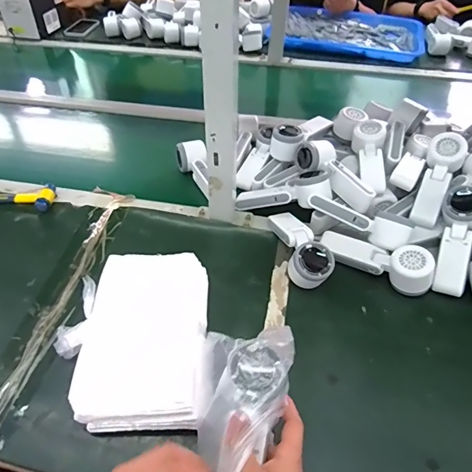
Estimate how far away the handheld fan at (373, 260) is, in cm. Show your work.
Edges: (320, 242), (435, 262)
Actual size: about 17.7 cm
Apparent size = sqrt((435 - 320)^2 + (262 - 242)^2) = 117 px
Focal length: about 400 px
Depth = focal length * actual size / apparent size = 400 * 17.7 / 117 = 60.5 cm
